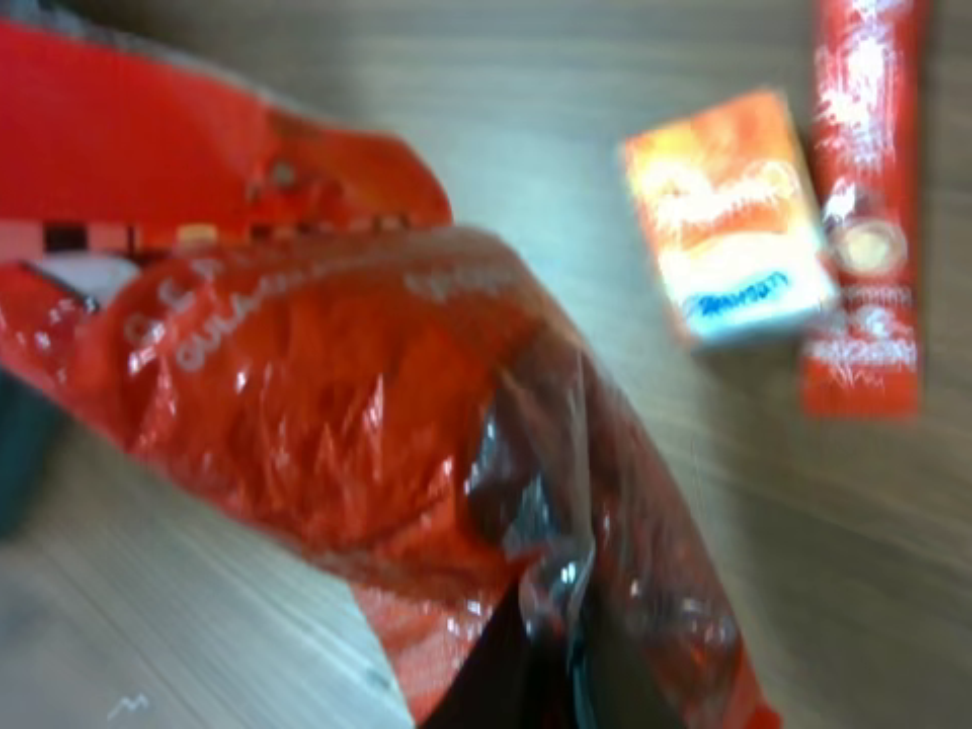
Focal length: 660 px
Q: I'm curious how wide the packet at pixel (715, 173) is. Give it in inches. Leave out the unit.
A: 2
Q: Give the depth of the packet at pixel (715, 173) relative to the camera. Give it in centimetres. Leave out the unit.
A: 20
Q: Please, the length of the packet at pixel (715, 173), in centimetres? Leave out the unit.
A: 7
